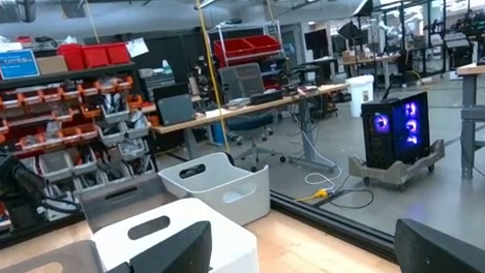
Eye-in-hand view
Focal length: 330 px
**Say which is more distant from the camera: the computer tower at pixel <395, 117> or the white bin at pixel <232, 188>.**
the computer tower

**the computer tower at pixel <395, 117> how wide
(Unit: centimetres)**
53.1 centimetres

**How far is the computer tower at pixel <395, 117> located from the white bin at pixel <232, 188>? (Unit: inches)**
87.6 inches

